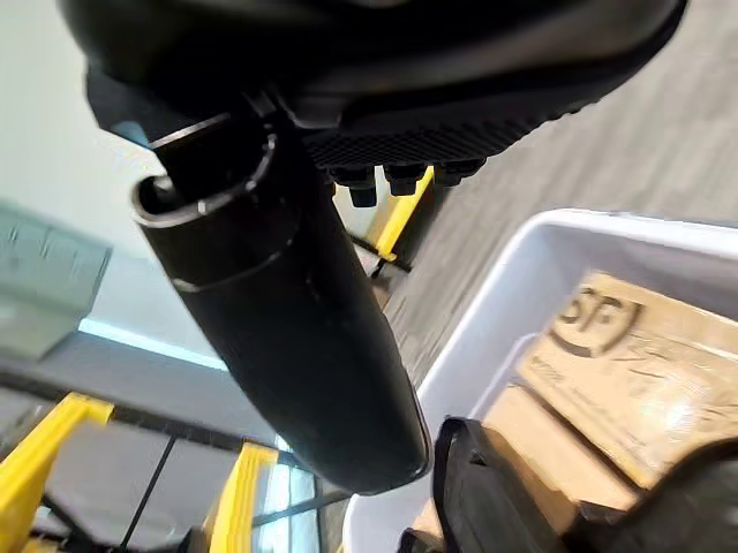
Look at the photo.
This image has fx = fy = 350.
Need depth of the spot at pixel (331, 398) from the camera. ~7.9 cm
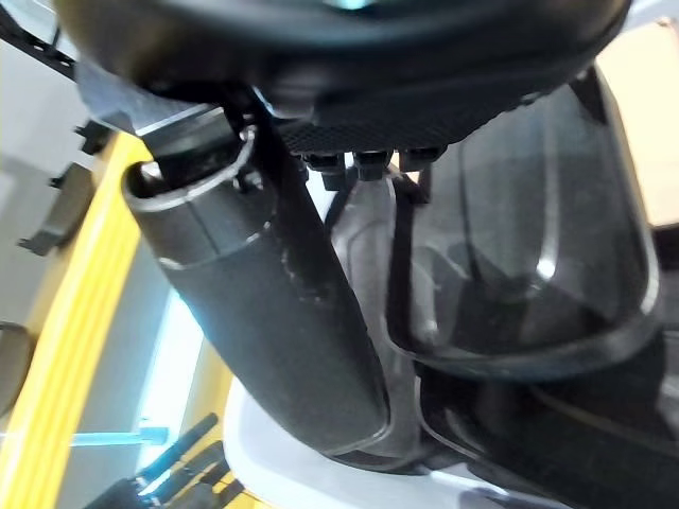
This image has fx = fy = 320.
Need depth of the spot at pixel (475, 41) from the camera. ~4.5 cm
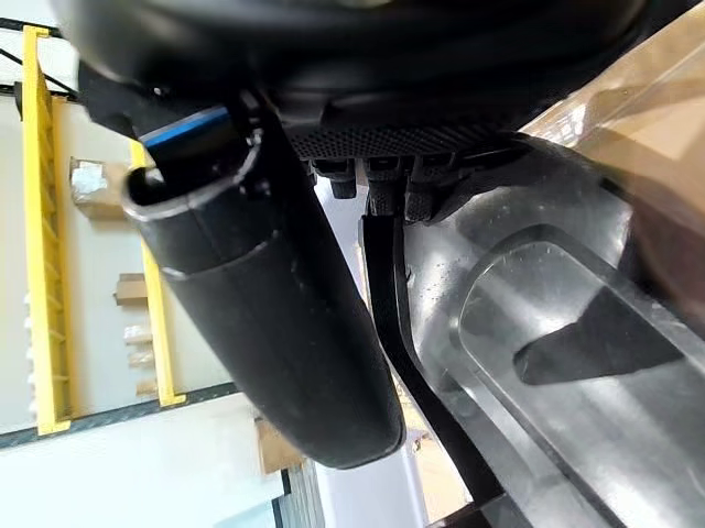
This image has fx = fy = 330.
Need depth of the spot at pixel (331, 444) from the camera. ~7.7 cm
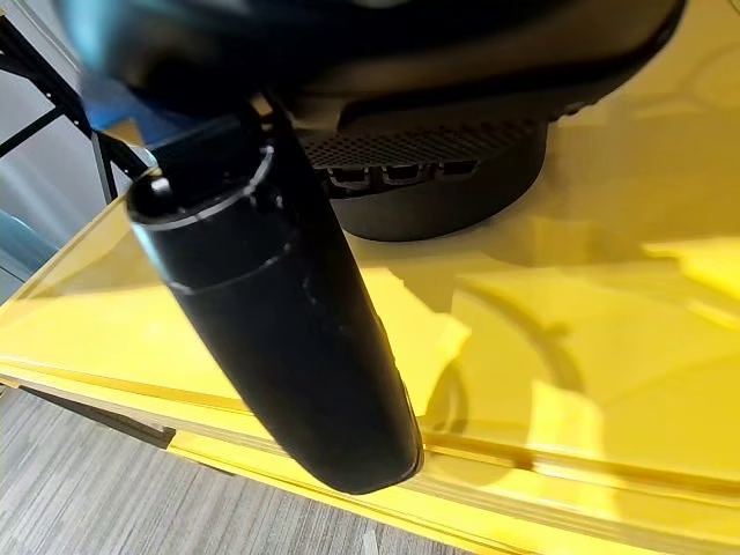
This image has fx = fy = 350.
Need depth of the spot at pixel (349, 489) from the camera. ~8.0 cm
